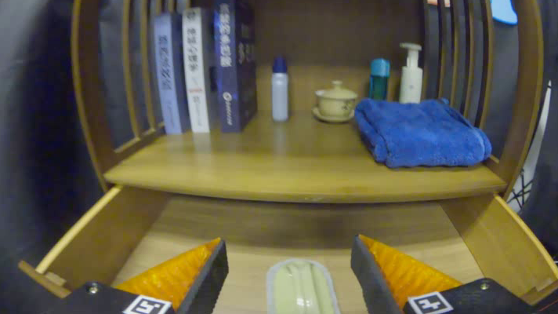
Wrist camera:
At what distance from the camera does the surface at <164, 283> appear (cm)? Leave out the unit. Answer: 9
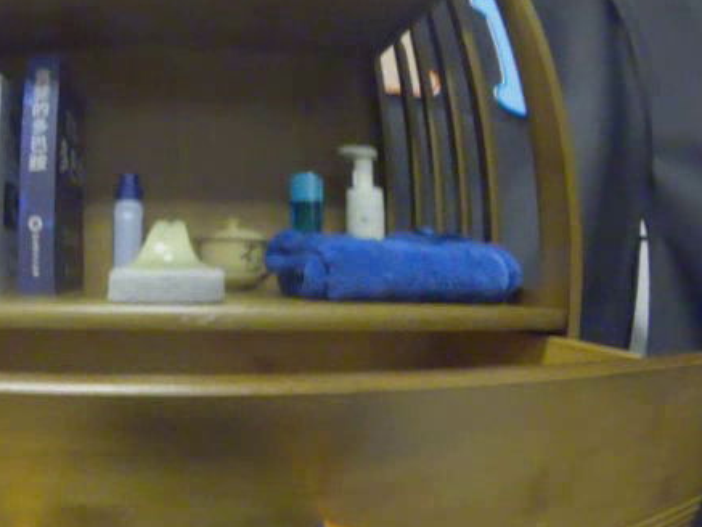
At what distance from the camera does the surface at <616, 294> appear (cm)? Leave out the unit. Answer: 93
